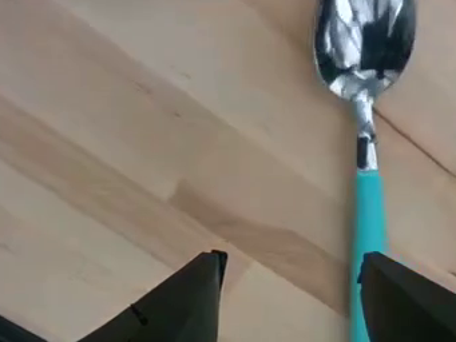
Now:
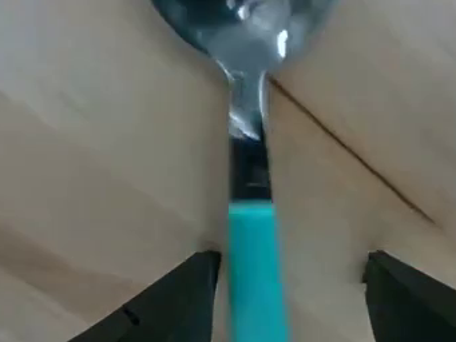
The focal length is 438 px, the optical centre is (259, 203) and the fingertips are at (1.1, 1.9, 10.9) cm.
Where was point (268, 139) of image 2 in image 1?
[375, 137]
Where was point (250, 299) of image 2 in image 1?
[365, 230]
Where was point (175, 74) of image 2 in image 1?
[319, 108]
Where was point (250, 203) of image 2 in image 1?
[365, 174]
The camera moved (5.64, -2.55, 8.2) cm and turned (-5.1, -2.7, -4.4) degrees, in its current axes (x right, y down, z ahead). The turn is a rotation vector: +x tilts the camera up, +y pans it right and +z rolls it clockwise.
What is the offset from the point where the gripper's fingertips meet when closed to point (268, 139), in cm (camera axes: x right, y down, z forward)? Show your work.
Same point in image 1: (375, 137)
Lens distortion: small
Corrected for the turn = (375, 137) rotated by (5.1, 2.7, 4.4) degrees = (406, 106)
Parallax in x = 406 - 268 = 138 px
Pixels from centre = 406 - 259 = 147 px
Depth = (focal length · move right - pixels from centre · move ahead) / parallax = (438 · 5.64 - 147 · 8.2) / 138 = (2470.32 - 1205.4) / 138 = 1264.92 / 138 = 9.2 cm
Right of the camera = (x - centre x) · depth / focal length = (268 - 259) · 9.2 / 438 = 0.2 cm
Down from the camera = (y - centre y) · depth / focal length = (139 - 203) · 9.2 / 438 = -1.3 cm
From the fingertips = (right, down, depth) - fingertips = (0.2, -1.3, 9.2) - (1.1, 1.9, 10.9) = (-0.9, -3.2, -1.7) cm
If I closed now, would that point be between the fingertips? no
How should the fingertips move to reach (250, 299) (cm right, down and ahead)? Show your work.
Same point in image 1: (365, 230)
Lens distortion: small
Corrected for the turn = (365, 230) rotated by (5.1, 2.7, 4.4) degrees = (386, 200)
Parallax in x = 386 - 250 = 136 px
Pixels from centre = 386 - 259 = 127 px
Depth = (focal length · move right - pixels from centre · move ahead) / parallax = (438 · 5.64 - 127 · 8.2) / 136 = (2470.32 - 1041.4) / 136 = 1428.92 / 136 = 10.5 cm
Right of the camera = (x - centre x) · depth / focal length = (250 - 259) · 10.5 / 438 = -0.2 cm
Down from the camera = (y - centre y) · depth / focal length = (299 - 203) · 10.5 / 438 = 2.3 cm
From the fingertips = (right, down, depth) - fingertips = (-0.2, 2.3, 10.5) - (1.1, 1.9, 10.9) = (-1.3, 0.4, -0.4) cm
If I closed now, would that point be between the fingertips? yes
